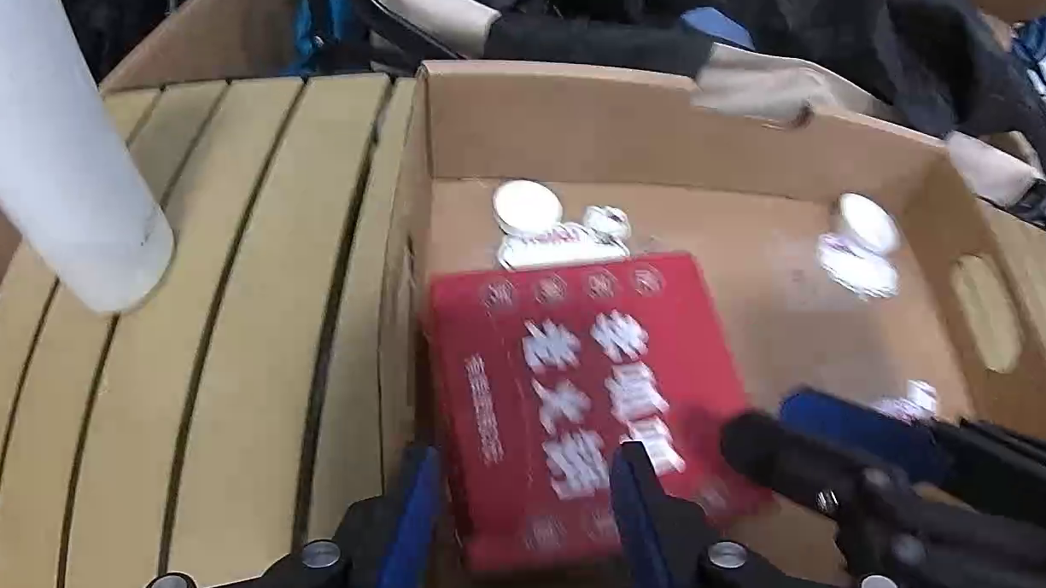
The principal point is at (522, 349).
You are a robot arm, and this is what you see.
Q1. Report the vector from the camera to the small round white lid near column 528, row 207 as three numbers in metres, with axes x right, y down, z forward.
A1. (0.003, -0.052, 0.237)

